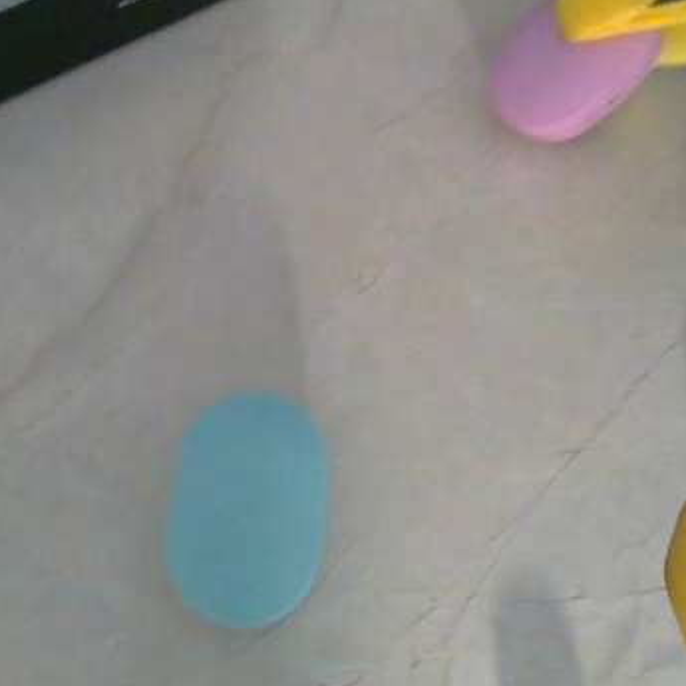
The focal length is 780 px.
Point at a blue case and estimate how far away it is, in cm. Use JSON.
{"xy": [249, 510], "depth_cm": 20.0}
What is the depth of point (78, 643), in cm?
20.8
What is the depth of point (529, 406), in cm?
23.7
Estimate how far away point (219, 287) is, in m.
0.257
